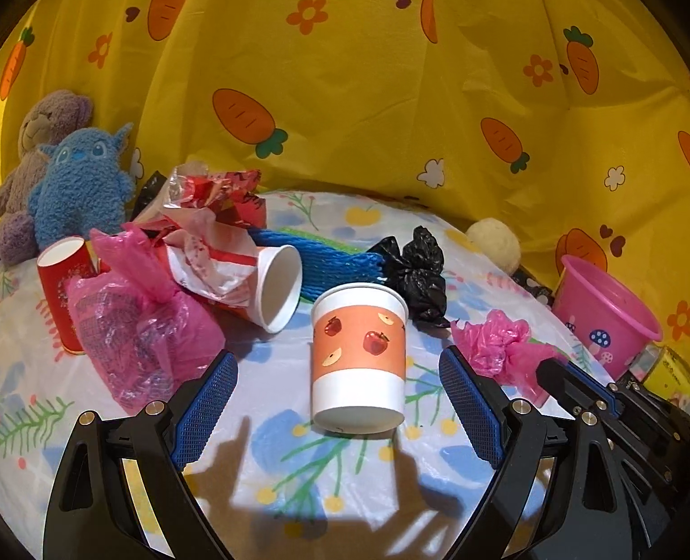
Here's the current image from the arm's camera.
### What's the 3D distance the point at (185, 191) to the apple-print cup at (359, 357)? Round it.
15 centimetres

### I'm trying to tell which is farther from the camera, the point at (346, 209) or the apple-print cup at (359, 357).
the point at (346, 209)

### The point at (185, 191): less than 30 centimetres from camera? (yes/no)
yes

